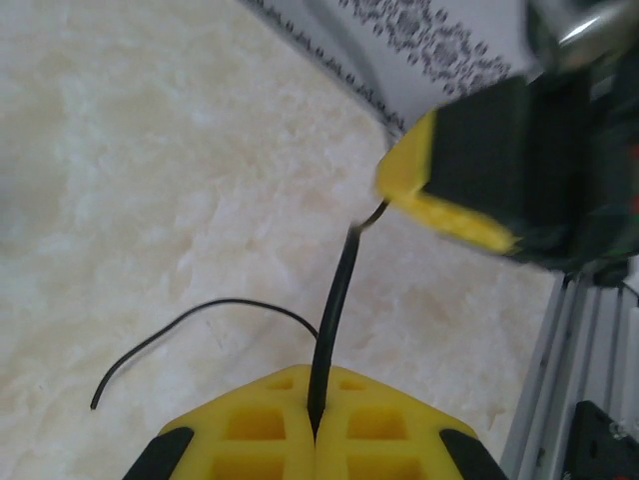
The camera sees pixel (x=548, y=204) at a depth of 129 mm.
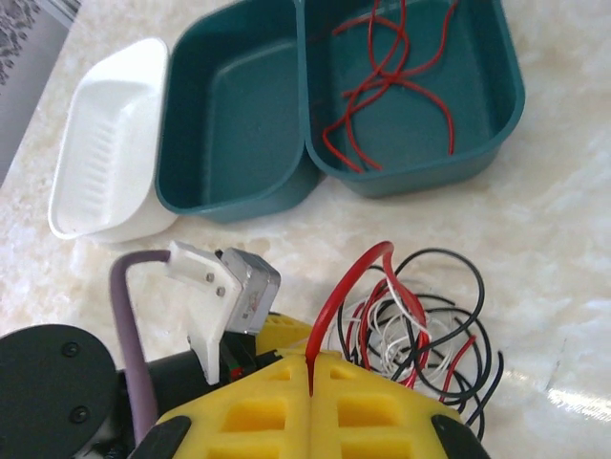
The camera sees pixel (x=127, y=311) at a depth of 143 mm.
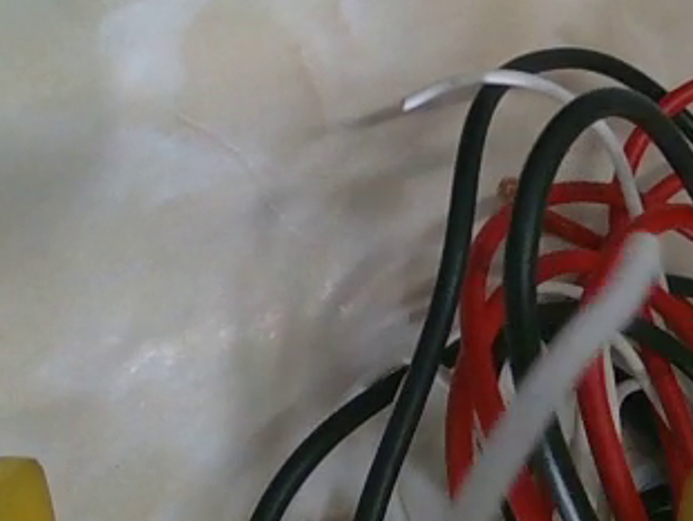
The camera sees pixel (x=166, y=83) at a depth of 124 mm.
